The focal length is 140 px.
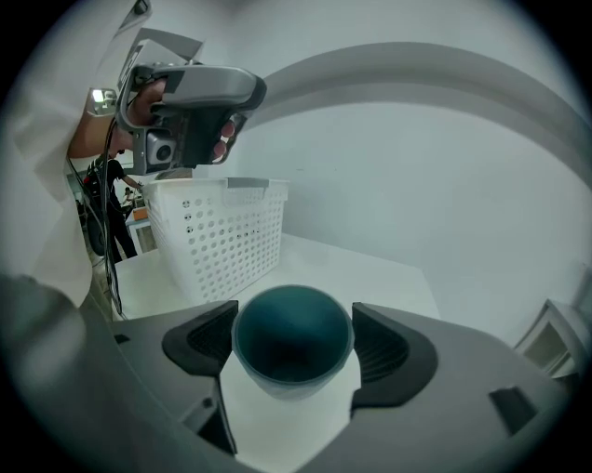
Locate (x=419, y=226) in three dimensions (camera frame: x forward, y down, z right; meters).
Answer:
(0.410, -0.035, 0.447)

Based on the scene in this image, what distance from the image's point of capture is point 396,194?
43.0cm

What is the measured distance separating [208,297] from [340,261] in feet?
1.248

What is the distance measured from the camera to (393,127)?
34.9cm

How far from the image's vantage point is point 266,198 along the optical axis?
0.274 m

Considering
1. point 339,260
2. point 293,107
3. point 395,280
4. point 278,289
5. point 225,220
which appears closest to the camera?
point 278,289

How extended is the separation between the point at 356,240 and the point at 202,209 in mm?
572

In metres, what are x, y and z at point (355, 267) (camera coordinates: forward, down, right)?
(0.416, 0.097, 0.186)

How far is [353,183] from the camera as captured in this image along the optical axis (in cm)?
51.3

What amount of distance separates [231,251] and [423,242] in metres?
0.615

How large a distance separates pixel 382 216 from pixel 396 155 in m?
0.229

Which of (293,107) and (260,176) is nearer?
(293,107)

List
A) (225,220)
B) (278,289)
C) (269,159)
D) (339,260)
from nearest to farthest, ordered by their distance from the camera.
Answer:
(278,289)
(225,220)
(339,260)
(269,159)

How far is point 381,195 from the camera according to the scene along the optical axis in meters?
0.464

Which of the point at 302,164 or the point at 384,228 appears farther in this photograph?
the point at 302,164

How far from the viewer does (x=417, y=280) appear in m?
0.348

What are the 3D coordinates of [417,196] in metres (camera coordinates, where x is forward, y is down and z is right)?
(0.385, -0.137, 0.422)

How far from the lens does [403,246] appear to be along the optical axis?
1.539 feet

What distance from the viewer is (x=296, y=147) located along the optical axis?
597 millimetres

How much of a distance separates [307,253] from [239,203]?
1.057ft

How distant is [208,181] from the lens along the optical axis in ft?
0.537

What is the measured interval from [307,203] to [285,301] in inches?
23.86
